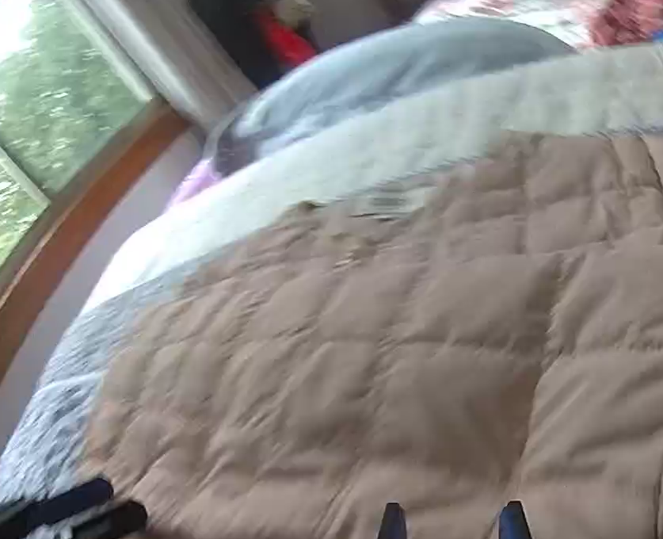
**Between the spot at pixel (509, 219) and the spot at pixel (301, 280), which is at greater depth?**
the spot at pixel (301, 280)

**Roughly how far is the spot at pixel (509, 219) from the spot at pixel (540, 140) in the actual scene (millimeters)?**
69 millimeters

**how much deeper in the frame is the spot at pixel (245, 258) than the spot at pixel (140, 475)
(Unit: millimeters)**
114 millimeters

